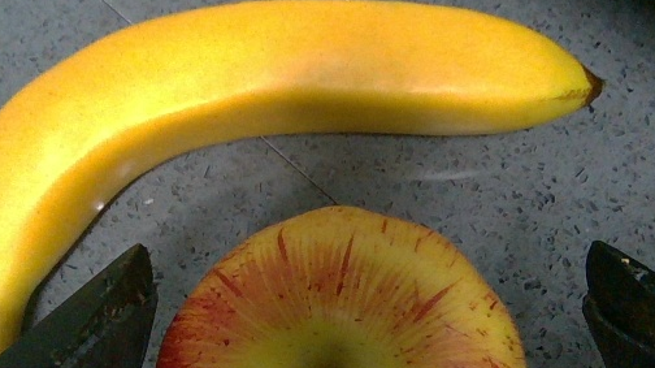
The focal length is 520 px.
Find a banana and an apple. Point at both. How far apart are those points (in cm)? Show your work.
Banana: pixel (174, 85), depth ≈ 13.8 cm
Apple: pixel (345, 328), depth ≈ 8.1 cm
Gap across the image ≈ 6.1 cm
Depth gap = 13.8 - 8.1 = 5.7 cm
Distance = √(gap across the image² + depth gap²) = √(6.1² + 5.7²) = 8.3 cm
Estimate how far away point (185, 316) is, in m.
0.088
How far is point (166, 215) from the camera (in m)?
0.159
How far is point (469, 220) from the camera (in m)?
0.151
